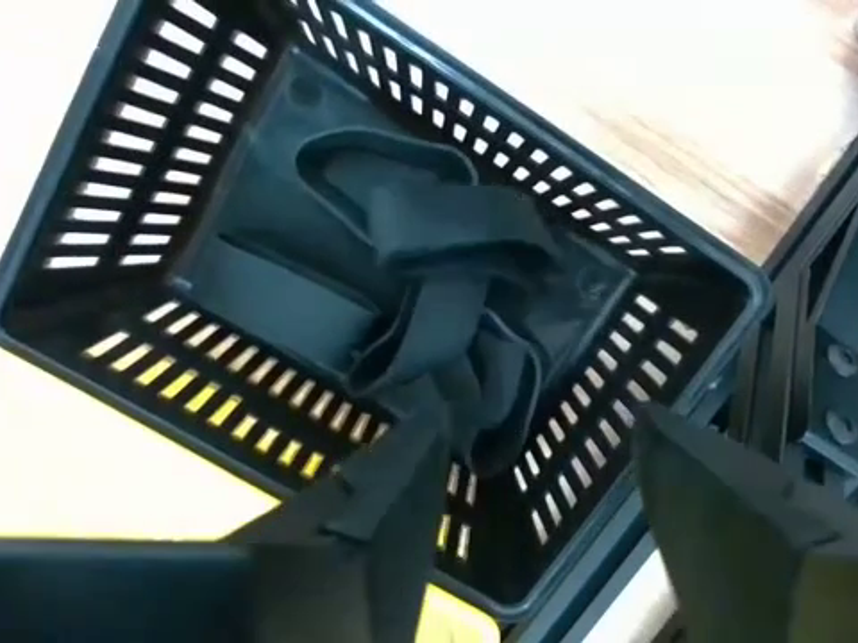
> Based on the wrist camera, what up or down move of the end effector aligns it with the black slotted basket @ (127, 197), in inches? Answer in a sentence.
In the gripper frame, the vertical correction needed to align with the black slotted basket @ (127, 197) is 1.3 inches up.
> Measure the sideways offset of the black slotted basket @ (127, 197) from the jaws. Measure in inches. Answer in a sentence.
The left/right displacement of the black slotted basket @ (127, 197) relative to the tool tip is 4.1 inches left.
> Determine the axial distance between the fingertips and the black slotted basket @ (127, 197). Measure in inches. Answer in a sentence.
For the fingertips to be even with the black slotted basket @ (127, 197), the arm must advance 2.2 inches.
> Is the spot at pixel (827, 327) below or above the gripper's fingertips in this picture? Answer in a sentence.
The spot at pixel (827, 327) appears above the gripper's fingertips in the picture.
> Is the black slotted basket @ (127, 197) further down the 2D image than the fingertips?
No.
